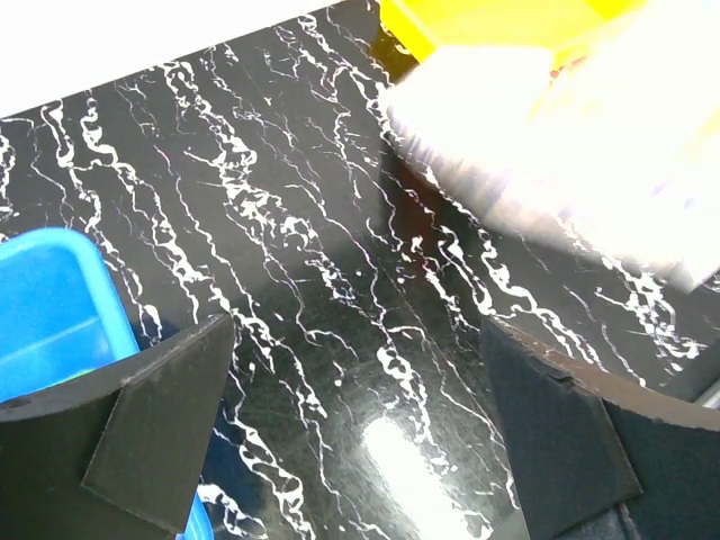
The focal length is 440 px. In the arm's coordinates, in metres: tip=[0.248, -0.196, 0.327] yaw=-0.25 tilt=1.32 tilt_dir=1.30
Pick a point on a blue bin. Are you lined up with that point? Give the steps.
Blue bin: at (65, 329)
Spot straight below the gripper: (327, 431)
Gap right in the image ≈ -0.271 m
Gap up in the image ≈ 0.091 m
Image right, in the arm's axes = (cos(yaw), sin(yaw)) = (cos(-0.25), sin(-0.25)) = (0.969, -0.247)
Image up, in the arm's axes = (-sin(yaw), cos(yaw)) = (0.247, 0.969)
Move = gap right × image right + gap up × image up = -0.271 × (0.969, -0.247) + 0.091 × (0.247, 0.969) = (-0.240, 0.155) m
Target = tip + move = (0.248, -0.196) + (-0.240, 0.155) = (0.008, -0.041) m
Length of the move = √((-0.240)² + 0.155²) = 0.286 m
Lined up (within 0.02 m)? 0.286 ≥ 0.02, so no
